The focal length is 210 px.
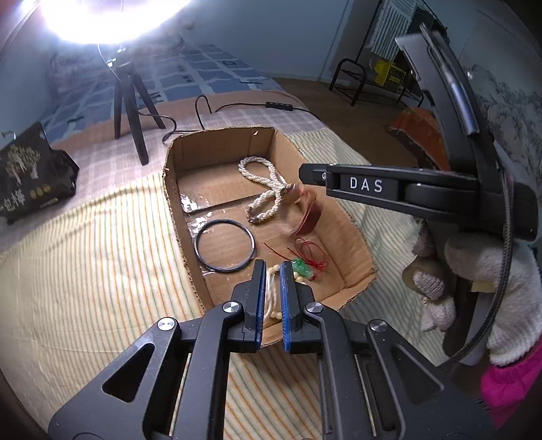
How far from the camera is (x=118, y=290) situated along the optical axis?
0.590 ft

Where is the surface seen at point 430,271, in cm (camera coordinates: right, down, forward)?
(10.1, 3.7, 10.1)

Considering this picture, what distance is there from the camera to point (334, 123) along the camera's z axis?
1.263 metres

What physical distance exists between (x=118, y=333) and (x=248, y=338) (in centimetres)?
20.0

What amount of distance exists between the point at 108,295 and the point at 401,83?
267.6 cm

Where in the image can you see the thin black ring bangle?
(224, 245)

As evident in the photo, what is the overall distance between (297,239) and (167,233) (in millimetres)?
164

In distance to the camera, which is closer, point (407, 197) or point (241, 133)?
point (407, 197)

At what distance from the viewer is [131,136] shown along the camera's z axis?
1.089ft

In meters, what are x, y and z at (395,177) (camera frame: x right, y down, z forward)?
(0.055, -0.016, 0.079)

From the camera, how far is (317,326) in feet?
0.242

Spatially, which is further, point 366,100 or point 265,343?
point 366,100

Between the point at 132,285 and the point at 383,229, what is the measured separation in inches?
14.66

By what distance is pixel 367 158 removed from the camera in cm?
108.5

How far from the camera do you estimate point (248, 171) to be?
12.41 inches

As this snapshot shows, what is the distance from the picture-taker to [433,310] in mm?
99

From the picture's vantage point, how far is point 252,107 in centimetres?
46.7

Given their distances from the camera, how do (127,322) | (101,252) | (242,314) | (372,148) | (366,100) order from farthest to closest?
1. (366,100)
2. (372,148)
3. (101,252)
4. (127,322)
5. (242,314)
